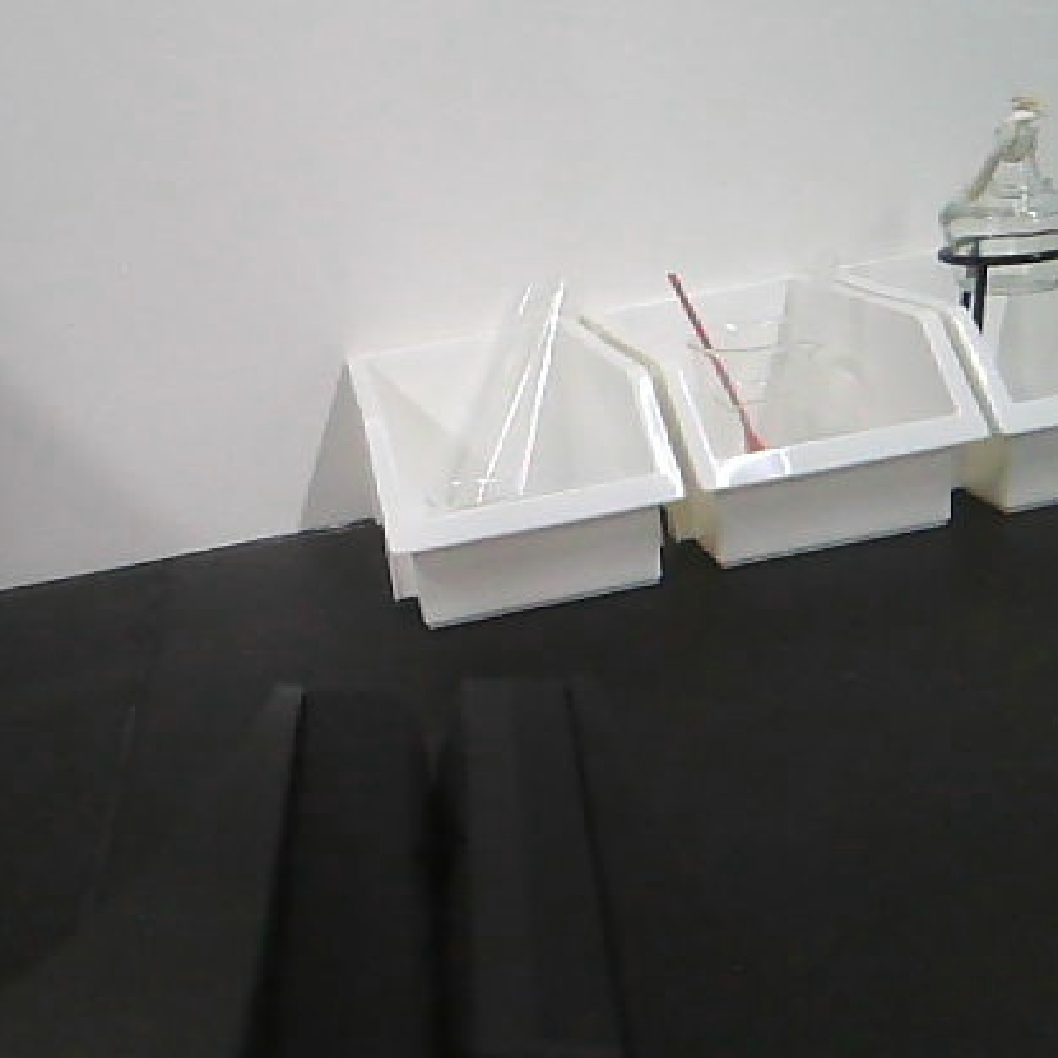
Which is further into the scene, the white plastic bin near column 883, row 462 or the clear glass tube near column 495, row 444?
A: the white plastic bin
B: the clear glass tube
B
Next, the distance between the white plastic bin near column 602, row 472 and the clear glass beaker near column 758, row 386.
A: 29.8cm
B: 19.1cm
B
